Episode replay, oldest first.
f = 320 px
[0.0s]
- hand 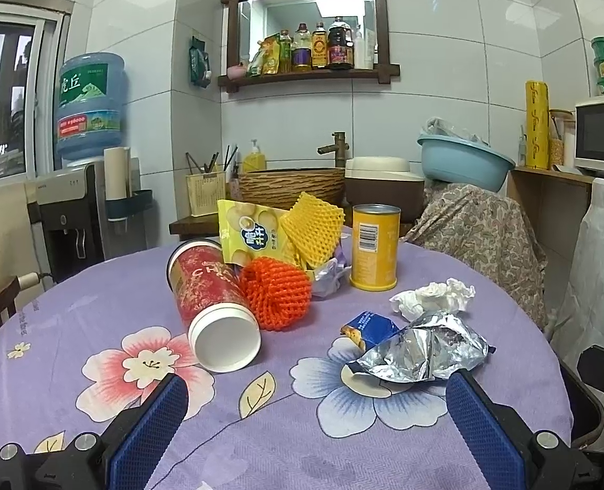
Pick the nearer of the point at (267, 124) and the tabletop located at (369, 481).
the tabletop located at (369, 481)
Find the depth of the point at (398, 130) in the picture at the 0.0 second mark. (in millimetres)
about 1246 mm
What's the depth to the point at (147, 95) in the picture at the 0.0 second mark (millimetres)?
about 1003 mm
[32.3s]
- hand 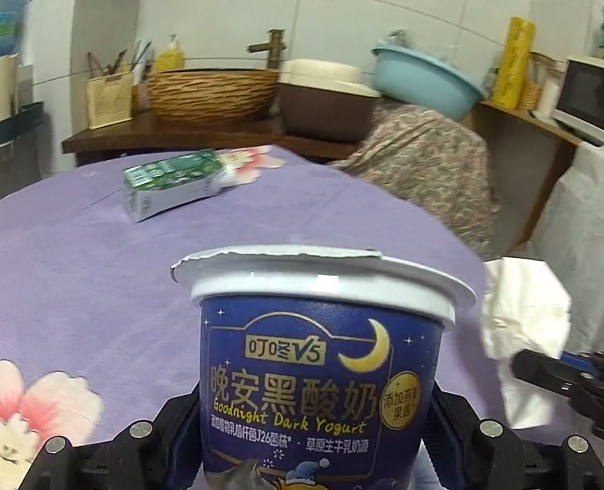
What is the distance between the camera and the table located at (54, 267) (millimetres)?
about 242 mm
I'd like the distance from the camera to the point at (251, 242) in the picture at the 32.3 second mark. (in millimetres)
about 321 mm
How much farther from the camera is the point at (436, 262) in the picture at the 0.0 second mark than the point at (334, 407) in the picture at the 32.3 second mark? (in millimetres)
438 mm
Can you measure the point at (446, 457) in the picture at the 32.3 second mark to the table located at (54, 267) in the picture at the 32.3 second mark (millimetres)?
about 331 mm
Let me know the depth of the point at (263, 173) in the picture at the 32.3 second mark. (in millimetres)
about 430 mm
